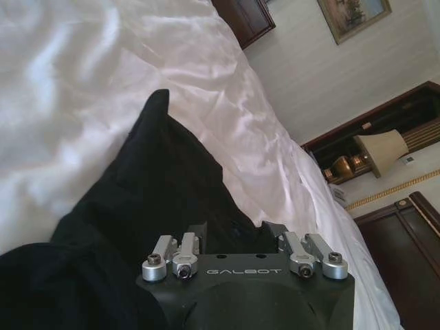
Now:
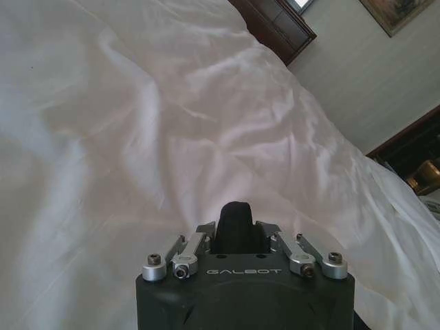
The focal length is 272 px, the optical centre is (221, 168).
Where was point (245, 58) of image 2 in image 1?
[198, 22]
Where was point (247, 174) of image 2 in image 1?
[175, 93]
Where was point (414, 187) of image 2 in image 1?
[328, 176]
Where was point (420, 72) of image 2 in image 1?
[354, 82]
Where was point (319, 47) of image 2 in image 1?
[276, 38]
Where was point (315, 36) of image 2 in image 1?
[274, 26]
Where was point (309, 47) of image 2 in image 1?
[268, 35]
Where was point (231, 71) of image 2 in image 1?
[182, 26]
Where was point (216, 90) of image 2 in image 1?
[166, 36]
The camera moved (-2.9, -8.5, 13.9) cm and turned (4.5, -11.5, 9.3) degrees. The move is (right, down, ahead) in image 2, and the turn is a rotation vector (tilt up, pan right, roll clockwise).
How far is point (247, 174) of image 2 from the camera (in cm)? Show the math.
Match in image 1: (175, 93)
Lens distortion: small
Without the rotation = (175, 93) rotated by (-4.5, 11.5, -9.3) degrees = (221, 120)
Parallax in y = 120 - 174 = -54 px
Pixels from centre = 120 - 168 = -48 px
Depth = (focal length * move down - pixels from centre * move ahead) / parallax = (272 * (-8.5) - (-48) * 13.9) / (-54) = (-2312 - (-667.2)) / (-54) = -1644.8 / (-54) = 30.5 cm
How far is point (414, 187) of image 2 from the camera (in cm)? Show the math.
Match in image 1: (328, 176)
Lens distortion: small
Without the rotation = (328, 176) rotated by (-4.5, 11.5, -9.3) degrees = (399, 175)
Parallax in x = 399 - 414 = -15 px
Pixels from centre = 399 - 221 = 178 px
Depth = (focal length * move right - pixels from centre * move ahead) / parallax = (272 * (-2.9) - 178 * 13.9) / (-15) = (-788.8 - 2474.2) / (-15) = -3263 / (-15) = 217.5 cm
